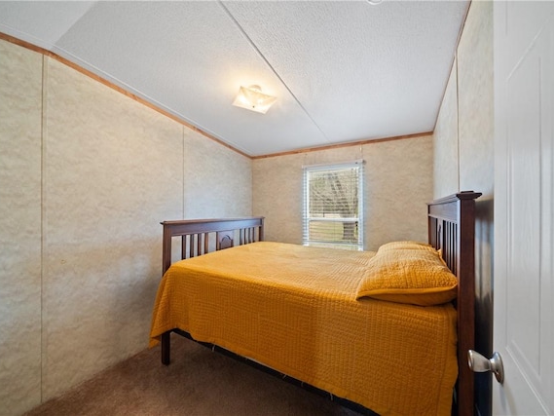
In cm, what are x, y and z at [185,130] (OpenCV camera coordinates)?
(-103, -90, 244)

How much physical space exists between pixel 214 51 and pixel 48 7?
85 cm

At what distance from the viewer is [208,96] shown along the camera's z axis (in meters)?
1.92

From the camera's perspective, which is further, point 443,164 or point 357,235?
point 357,235

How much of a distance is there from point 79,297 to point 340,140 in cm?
309

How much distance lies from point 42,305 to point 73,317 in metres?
0.22

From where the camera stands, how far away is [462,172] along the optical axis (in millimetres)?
1241

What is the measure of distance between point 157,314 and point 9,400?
85 centimetres

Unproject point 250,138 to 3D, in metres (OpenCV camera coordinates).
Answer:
(-0.34, -0.95, 2.87)

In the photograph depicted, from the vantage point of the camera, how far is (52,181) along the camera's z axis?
151cm

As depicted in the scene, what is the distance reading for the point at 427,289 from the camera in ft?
3.00

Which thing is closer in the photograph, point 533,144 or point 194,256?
point 533,144

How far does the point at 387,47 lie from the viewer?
126cm

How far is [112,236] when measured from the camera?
1.82m

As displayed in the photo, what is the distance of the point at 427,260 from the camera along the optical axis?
1.15 m

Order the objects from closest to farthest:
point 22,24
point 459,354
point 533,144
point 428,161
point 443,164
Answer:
point 533,144, point 459,354, point 22,24, point 443,164, point 428,161

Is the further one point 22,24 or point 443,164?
point 443,164

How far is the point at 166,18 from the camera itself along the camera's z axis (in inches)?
47.7

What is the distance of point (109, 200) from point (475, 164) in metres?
2.53

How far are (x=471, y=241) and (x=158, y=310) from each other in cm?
200

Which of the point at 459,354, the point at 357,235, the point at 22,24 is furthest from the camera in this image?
the point at 357,235

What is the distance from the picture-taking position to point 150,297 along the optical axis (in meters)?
2.08

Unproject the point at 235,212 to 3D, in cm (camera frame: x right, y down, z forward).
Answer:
(-63, 7, 326)
